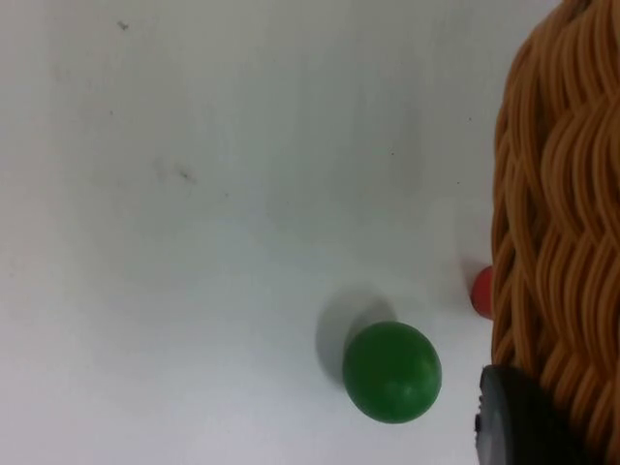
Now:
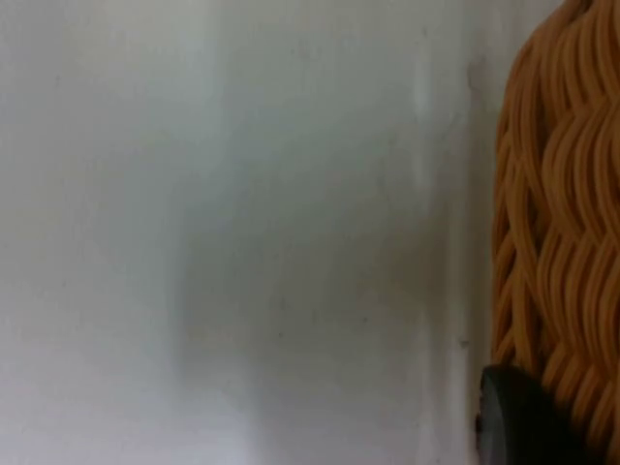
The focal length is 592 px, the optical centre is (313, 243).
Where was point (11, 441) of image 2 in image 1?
out of view
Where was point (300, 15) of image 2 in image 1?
out of view
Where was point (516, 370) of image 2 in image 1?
on the gripper
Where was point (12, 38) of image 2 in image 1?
out of view
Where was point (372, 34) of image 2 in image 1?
out of view
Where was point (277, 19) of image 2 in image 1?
out of view
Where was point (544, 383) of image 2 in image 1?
on the gripper
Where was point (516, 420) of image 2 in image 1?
on the gripper
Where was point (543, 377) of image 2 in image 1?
on the gripper
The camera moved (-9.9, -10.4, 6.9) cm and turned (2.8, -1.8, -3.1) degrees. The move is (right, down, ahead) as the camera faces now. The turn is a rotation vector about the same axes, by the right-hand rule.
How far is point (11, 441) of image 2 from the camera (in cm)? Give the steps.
Same point in image 1: out of view, so can't triangulate
Estimated depth ≈ 12.4 cm
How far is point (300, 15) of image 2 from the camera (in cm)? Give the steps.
Same point in image 1: out of view, so can't triangulate
Estimated depth ≈ 14.1 cm
